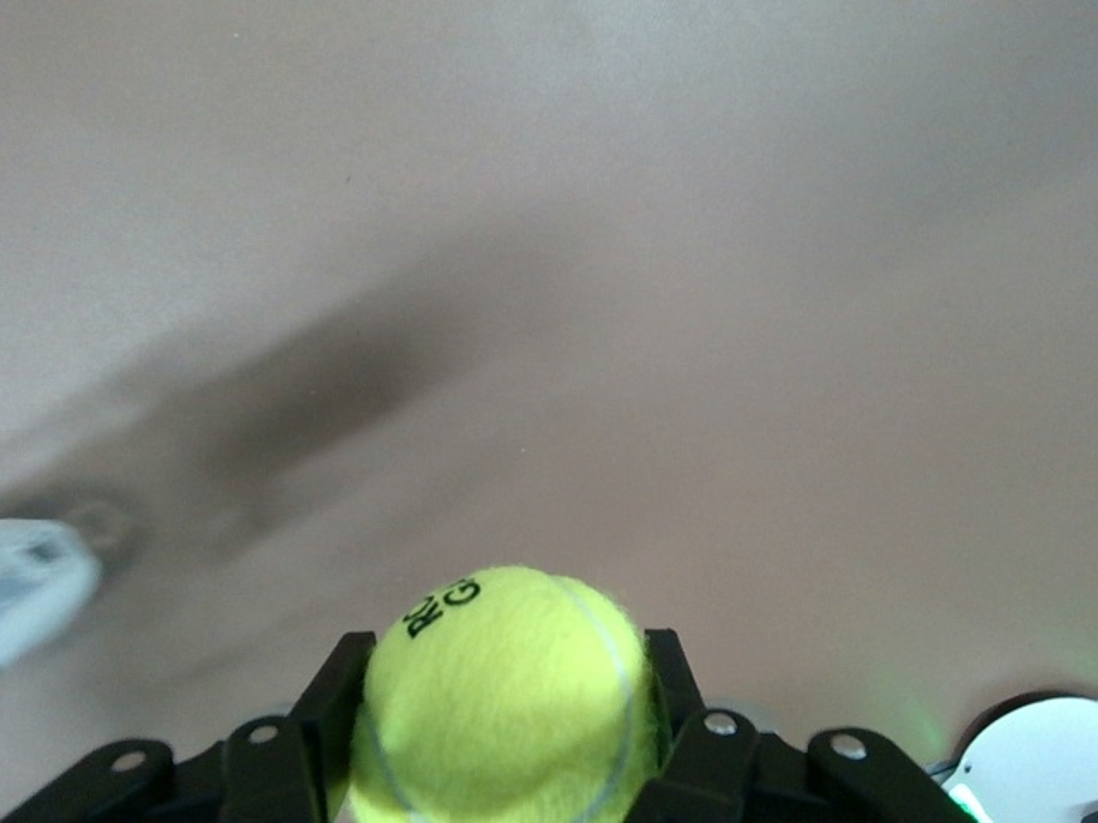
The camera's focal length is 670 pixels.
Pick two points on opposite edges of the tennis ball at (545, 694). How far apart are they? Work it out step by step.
Physical size ~ 5.4 cm
Edge pixels: (364, 694), (649, 694)
Size in pixels = 649 - 364 = 285 px
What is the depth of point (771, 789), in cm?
10.2
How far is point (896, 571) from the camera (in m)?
0.506
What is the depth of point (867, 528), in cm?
49.0
